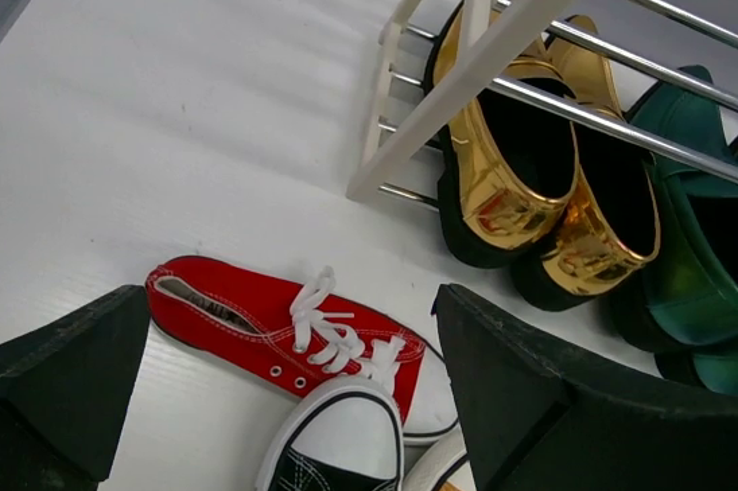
What direction should the gripper shift laterally to get farther from the black sneaker at (327, 484)?
Left.
Given the location of the red shoe at (264, 323), what camera-frame translation (left/right, up/down, forward/back) would bring the black sneaker at (327, 484) to it? Use centimeters.
4.2 cm to the left, 9.2 cm up, 3.7 cm forward.
